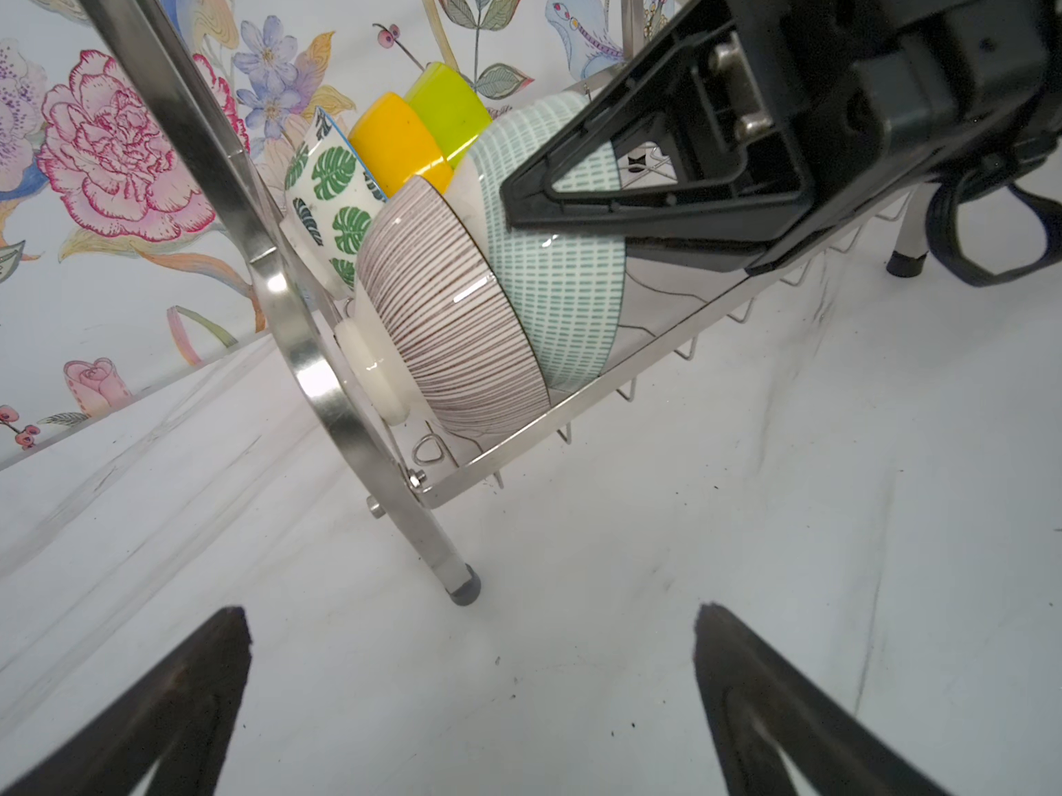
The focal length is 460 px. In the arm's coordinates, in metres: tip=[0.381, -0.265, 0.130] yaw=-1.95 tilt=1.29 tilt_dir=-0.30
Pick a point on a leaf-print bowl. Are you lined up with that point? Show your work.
Leaf-print bowl: pixel (334, 196)
Going straight down, the gripper lands at: (556, 756)
Offset right in the picture ~ -0.064 m
Offset up in the picture ~ 0.197 m
Picture right, in the arm's axes = (cos(yaw), sin(yaw)) = (cos(-1.95), sin(-1.95)) = (-0.370, -0.929)
Picture up, in the arm's axes = (-sin(yaw), cos(yaw)) = (0.929, -0.370)
Move = offset right * picture right + offset up * picture up = -0.064 * (-0.370, -0.929) + 0.197 * (0.929, -0.370) = (0.207, -0.013) m
Target = tip + move = (0.381, -0.265) + (0.207, -0.013) = (0.588, -0.278) m
Distance to move = sqrt(0.207**2 + (-0.013)**2) = 0.207 m
Lined up (within 0.02 m)? 0.207 >= 0.02, so no
